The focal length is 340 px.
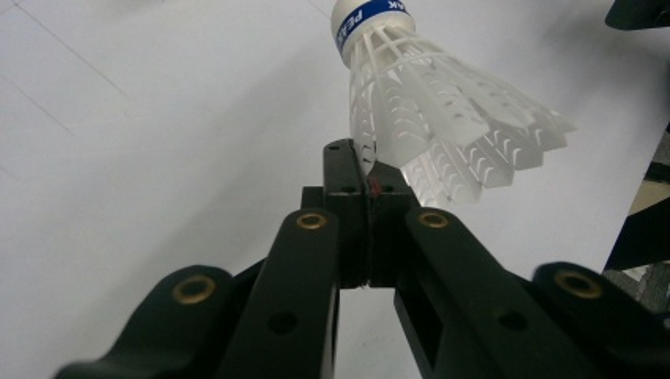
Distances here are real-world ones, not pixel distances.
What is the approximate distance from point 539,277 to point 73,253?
17.9 centimetres

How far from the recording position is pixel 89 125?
0.168 meters

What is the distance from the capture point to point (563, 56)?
0.253 metres

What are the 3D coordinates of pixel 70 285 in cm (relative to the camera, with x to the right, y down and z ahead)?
(-11.6, 4.2, 14.9)

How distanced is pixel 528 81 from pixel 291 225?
0.233 m

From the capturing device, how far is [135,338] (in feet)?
0.167

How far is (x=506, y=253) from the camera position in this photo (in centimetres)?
20.1

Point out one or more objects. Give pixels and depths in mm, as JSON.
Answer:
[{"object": "blue-banded cork", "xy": [370, 19], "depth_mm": 100}]

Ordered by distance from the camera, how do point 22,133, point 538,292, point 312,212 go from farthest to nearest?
point 22,133 > point 312,212 > point 538,292

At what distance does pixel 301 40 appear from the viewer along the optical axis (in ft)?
0.680

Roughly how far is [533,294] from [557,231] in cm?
18.2

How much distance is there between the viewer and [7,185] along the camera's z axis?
0.153 m

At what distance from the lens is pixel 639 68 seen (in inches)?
10.52

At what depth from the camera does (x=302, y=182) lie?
18.5 centimetres

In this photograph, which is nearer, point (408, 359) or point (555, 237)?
point (408, 359)

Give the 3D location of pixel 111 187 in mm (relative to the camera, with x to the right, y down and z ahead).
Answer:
(-107, -1, 163)

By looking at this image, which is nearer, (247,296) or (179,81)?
(247,296)
